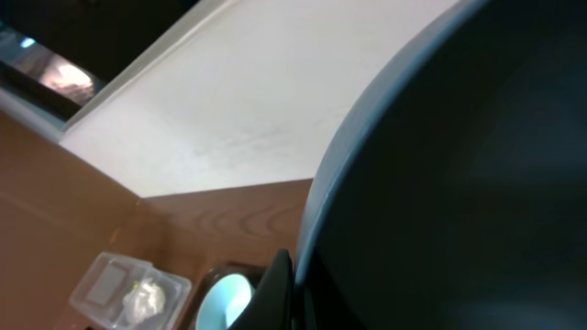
Q: Compare pixel x=262, y=73 with pixel x=103, y=178: which one is closer to the camera?
A: pixel x=262, y=73
Q: If you stretched a string from pixel x=296, y=148 straight to pixel x=83, y=168, how long would it be? Give it in inches.
A: 37.1 in
Q: Distance from pixel x=110, y=66 to pixel x=262, y=73? Give it in inches.
A: 39.0 in
Q: i need the depth for pixel x=83, y=168
Give it in inches.
A: 43.2 in
Q: Camera-to-pixel x=143, y=32 range? Give it in inches.
A: 51.0 in
